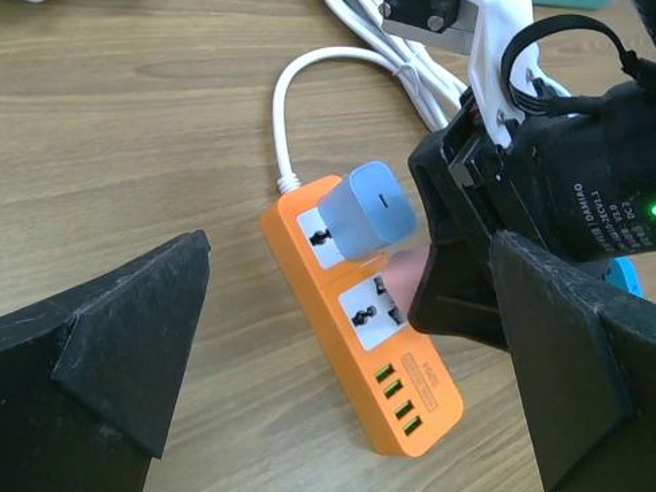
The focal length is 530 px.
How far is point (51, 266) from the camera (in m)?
0.250
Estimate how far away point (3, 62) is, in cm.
27.2
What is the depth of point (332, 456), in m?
0.283
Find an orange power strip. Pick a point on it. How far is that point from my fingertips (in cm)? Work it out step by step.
Where the fingertips would meet: at (350, 241), depth: about 14.9 cm
Orange power strip: at (391, 374), depth: about 28.4 cm
Ahead = object depth - fingertip depth = 28.4 - 14.9 = 13.5 cm
Right of the fingertips: about 1.7 cm
Down from the fingertips: about 8.7 cm
Total distance = sqrt(ahead^2 + right^2 + down^2) = sqrt(13.5^2 + 1.7^2 + 8.7^2) = 16.2 cm
